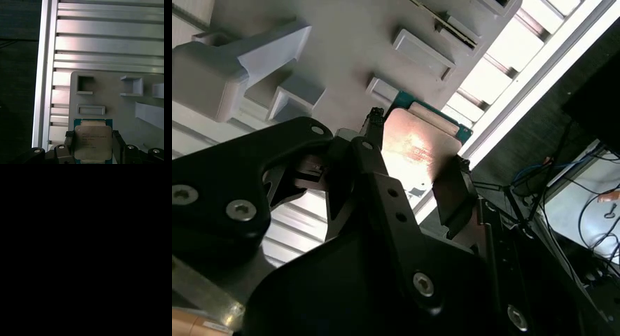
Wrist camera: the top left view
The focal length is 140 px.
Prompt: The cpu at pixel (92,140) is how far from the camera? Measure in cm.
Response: About 15.0 cm

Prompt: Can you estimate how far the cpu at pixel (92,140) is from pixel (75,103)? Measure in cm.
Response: About 14.3 cm

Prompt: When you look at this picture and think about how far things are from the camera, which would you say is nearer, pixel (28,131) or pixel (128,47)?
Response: Pixel (128,47)

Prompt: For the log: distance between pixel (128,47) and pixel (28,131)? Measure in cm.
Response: About 110.3 cm

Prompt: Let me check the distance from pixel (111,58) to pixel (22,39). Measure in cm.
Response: About 100.9 cm

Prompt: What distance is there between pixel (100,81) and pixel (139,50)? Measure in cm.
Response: About 11.4 cm

